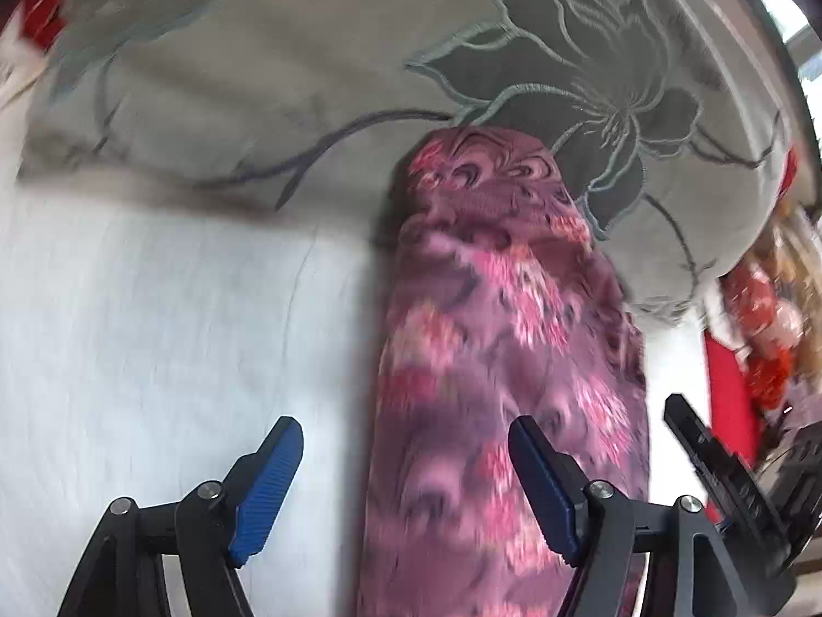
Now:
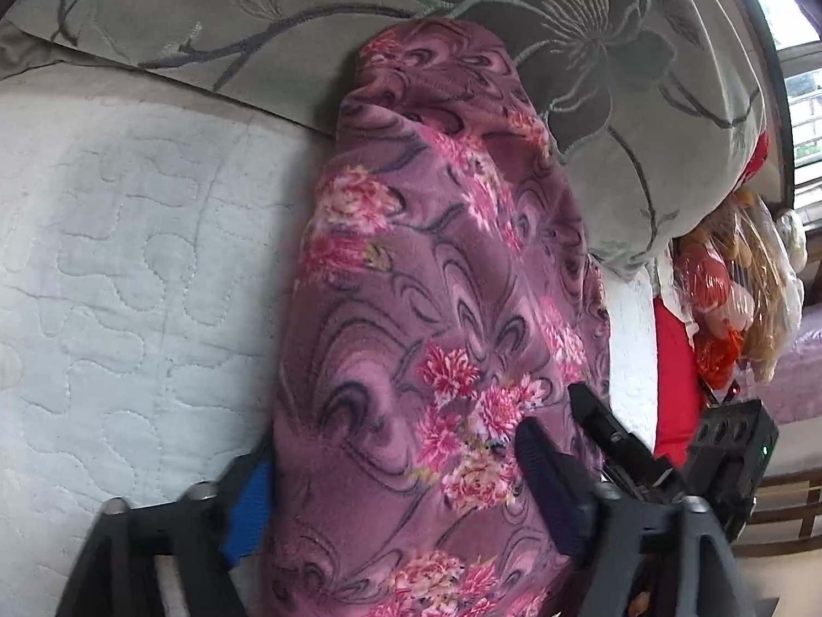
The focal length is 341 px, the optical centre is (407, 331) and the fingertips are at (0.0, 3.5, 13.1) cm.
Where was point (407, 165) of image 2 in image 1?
[465, 300]
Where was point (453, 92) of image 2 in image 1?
[500, 211]
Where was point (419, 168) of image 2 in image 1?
[475, 301]
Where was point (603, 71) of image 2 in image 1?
[634, 141]
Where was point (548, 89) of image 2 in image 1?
[586, 171]
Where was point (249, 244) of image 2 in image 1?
[332, 360]
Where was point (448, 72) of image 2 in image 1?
[494, 190]
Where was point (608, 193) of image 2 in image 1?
[648, 257]
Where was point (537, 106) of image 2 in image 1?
[576, 194]
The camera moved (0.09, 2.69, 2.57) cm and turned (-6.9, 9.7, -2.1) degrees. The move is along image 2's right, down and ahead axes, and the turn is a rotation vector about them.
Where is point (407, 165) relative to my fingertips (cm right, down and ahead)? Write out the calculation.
In image 1: (465, 300)
Lens distortion: too large to triangulate
Depth by eye ≈ 11.4 cm
Right of the camera ≈ 0.0 cm
Down from the camera ≈ -6.1 cm
Offset = (right, down, depth) - fingertips = (0.0, -6.1, 11.4) - (0.0, 3.5, 13.1) = (0.0, -9.6, -1.7) cm
Between the fingers? no
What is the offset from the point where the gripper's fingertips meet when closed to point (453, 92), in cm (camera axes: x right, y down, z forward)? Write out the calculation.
In image 1: (500, 211)
Lens distortion: too large to triangulate
Depth by eye ≈ 12.6 cm
Right of the camera ≈ 2.1 cm
Down from the camera ≈ -10.9 cm
Offset = (right, down, depth) - fingertips = (2.1, -10.9, 12.6) - (0.0, 3.5, 13.1) = (2.1, -14.4, -0.5) cm
Between the fingers? no
